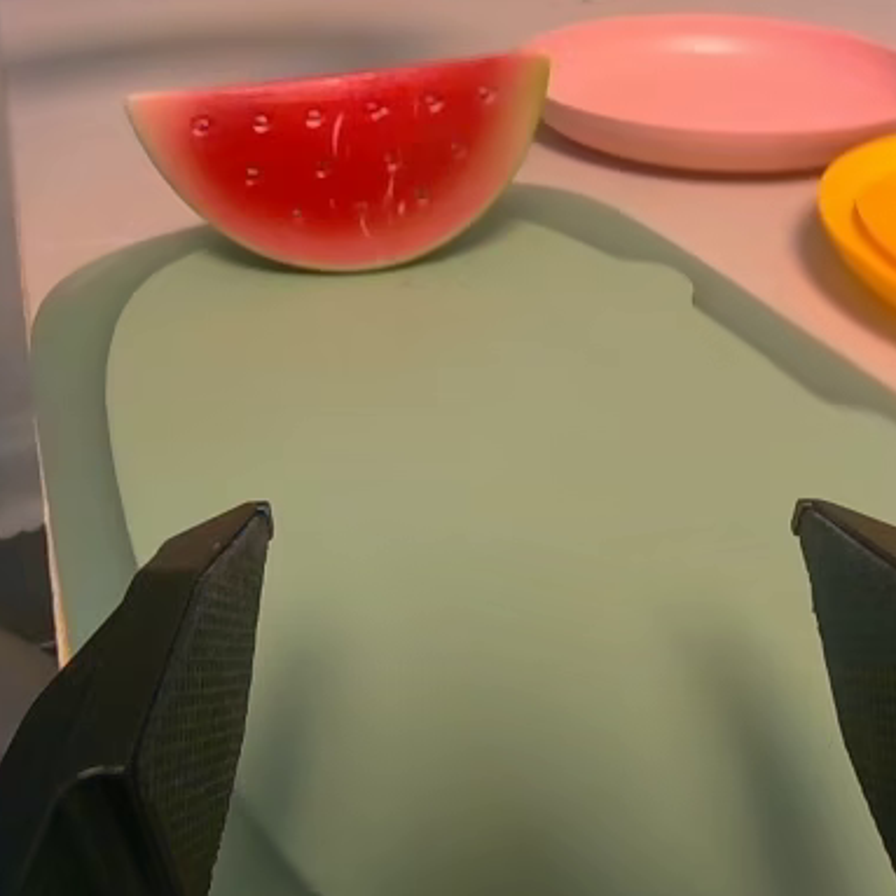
- width of the watermelon wedge near <342, 174>? Report lengths in centimetres. No need to be exact.
- around 6 centimeters
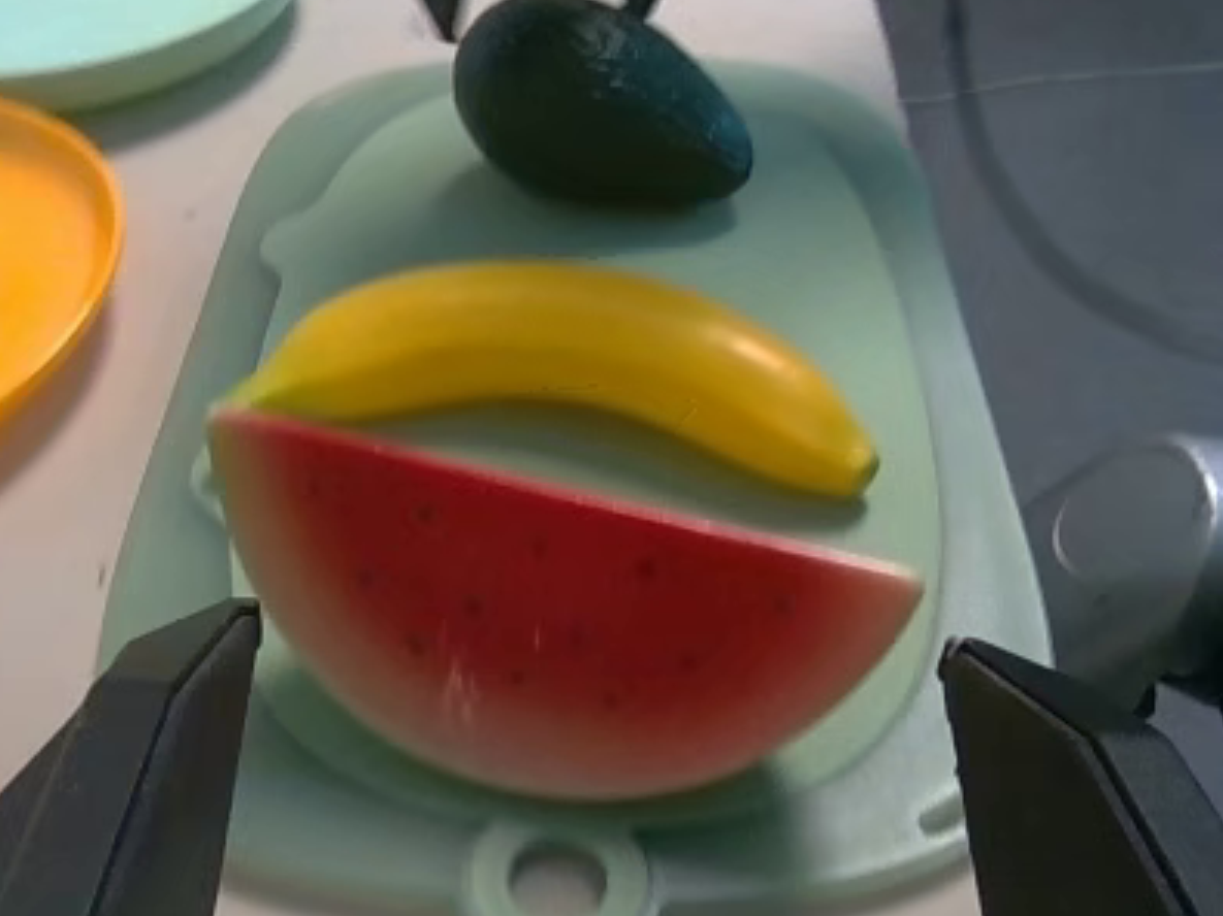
- width of the avocado near <583, 100>? Report lengths in centimetres. No need to be exact.
- around 6 centimeters
